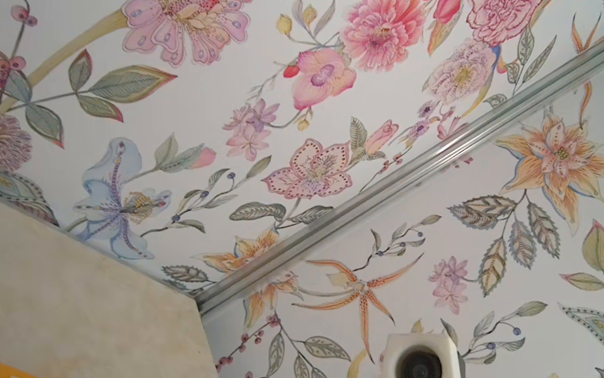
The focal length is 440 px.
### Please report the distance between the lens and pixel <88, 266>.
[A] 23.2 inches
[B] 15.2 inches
A

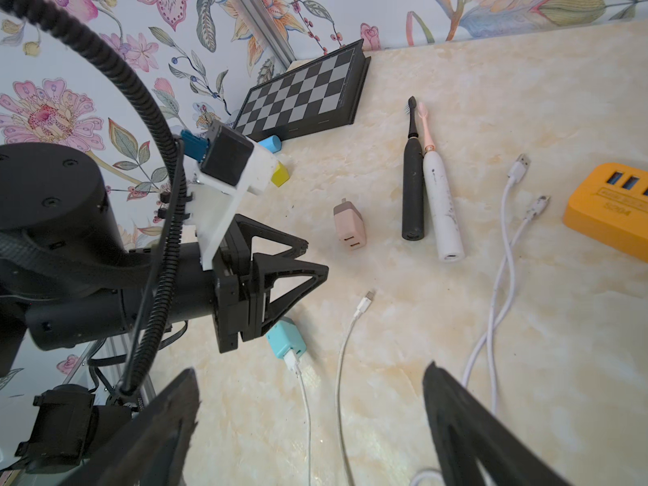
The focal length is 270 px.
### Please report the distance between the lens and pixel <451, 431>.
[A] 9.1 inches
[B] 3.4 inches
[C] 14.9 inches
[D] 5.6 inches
B

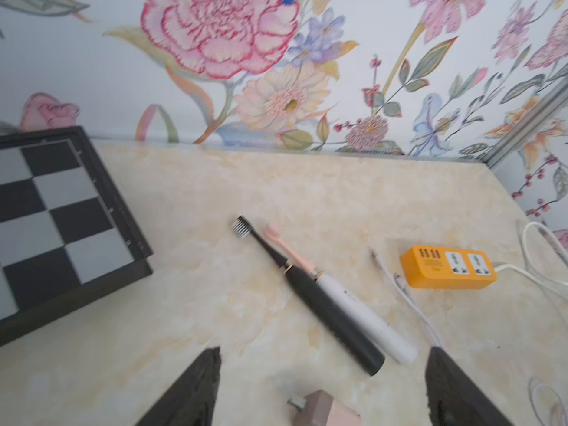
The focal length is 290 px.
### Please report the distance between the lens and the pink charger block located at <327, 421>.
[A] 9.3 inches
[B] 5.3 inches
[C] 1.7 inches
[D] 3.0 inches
A

